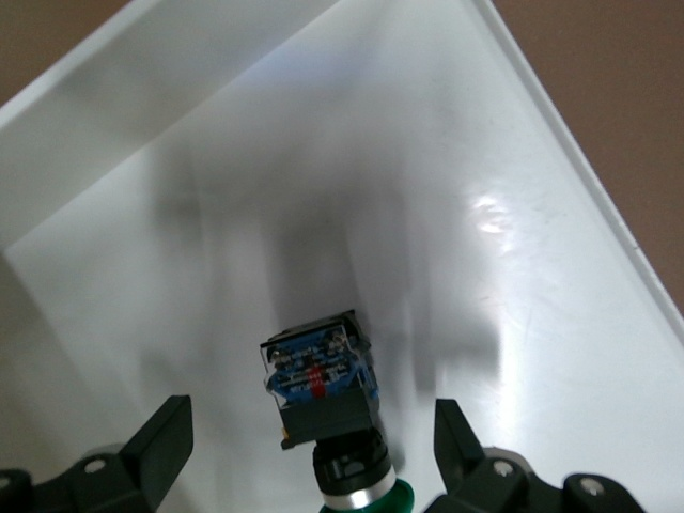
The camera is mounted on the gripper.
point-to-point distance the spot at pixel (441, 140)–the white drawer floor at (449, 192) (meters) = 0.02
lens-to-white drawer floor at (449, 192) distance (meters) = 0.16
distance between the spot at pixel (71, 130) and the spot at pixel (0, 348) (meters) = 0.13
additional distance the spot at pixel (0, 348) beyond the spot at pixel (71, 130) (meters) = 0.06
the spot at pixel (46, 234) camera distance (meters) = 0.19
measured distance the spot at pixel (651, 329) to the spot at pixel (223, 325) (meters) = 0.17
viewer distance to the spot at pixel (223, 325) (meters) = 0.18
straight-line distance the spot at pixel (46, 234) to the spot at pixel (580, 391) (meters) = 0.25
